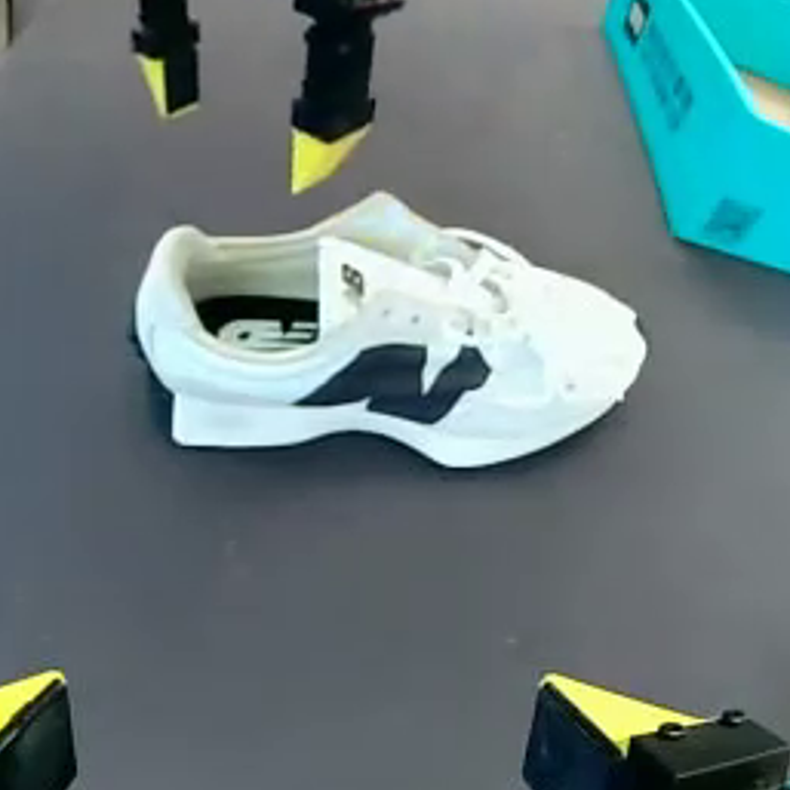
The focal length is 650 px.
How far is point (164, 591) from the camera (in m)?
0.338
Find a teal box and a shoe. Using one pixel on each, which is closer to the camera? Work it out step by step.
Teal box: at (763, 204), depth ≈ 37.8 cm
Shoe: at (388, 324), depth ≈ 29.3 cm
Comparison: 29.3 < 37.8
Closer to the camera: shoe
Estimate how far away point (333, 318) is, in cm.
29.1
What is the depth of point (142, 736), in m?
0.307
